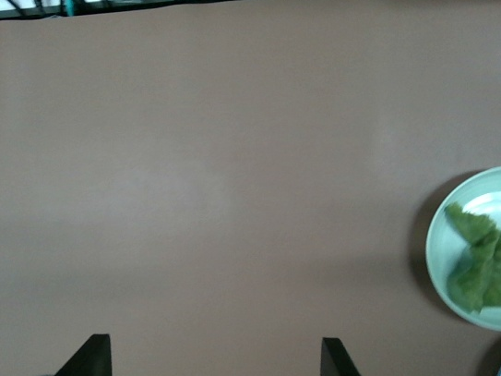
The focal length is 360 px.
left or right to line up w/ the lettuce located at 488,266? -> The lettuce located at 488,266? right.
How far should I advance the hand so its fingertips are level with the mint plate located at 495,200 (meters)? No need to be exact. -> 0.28 m.
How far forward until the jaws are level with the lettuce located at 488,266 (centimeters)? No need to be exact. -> Still 26 cm.
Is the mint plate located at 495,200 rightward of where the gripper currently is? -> Yes.
